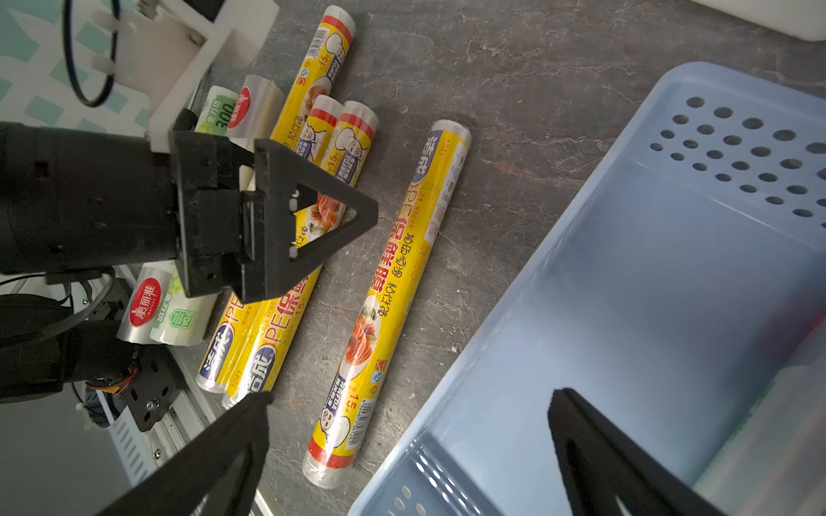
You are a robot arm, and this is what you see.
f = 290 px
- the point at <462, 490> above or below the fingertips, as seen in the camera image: Below
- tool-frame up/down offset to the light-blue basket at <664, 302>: 41 millimetres down
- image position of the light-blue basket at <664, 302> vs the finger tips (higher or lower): Higher
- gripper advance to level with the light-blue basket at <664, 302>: 118 millimetres
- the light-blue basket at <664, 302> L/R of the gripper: Right
